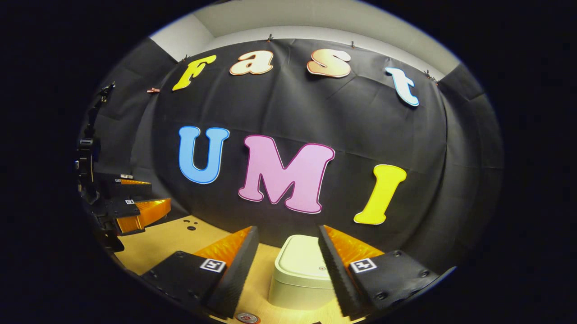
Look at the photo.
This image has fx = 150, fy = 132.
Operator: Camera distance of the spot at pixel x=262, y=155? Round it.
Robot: 21 inches
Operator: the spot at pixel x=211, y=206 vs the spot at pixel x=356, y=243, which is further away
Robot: the spot at pixel x=211, y=206
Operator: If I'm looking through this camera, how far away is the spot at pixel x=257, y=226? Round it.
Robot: 24 inches
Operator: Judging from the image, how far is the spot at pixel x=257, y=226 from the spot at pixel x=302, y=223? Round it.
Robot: 8 inches
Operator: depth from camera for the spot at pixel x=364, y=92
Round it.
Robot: 18 inches
